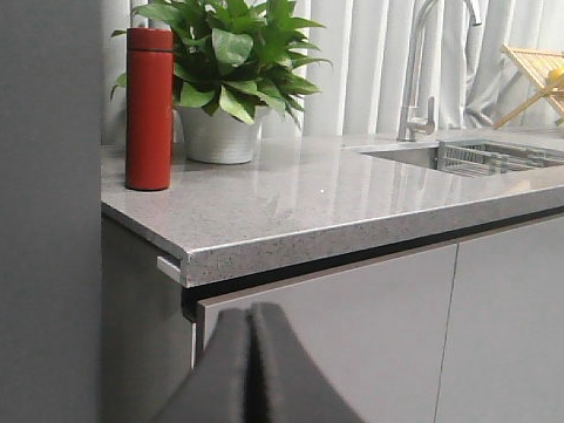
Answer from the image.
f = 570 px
* **front-most of the spot at pixel (272, 77), the spot at pixel (117, 199):** the spot at pixel (117, 199)
* **distance from the spot at pixel (559, 379) to the spot at pixel (464, 266):** 56.4 centimeters
* **camera depth of the spot at pixel (464, 266):** 100.6 centimeters
